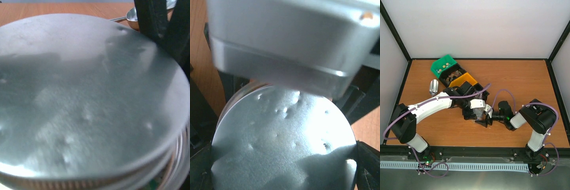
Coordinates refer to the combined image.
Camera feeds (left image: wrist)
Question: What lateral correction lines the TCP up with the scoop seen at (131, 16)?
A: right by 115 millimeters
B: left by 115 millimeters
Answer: A

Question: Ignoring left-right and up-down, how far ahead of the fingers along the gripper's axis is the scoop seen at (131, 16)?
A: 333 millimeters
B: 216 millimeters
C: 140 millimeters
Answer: A

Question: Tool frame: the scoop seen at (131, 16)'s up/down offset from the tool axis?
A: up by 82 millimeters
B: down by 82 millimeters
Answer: A

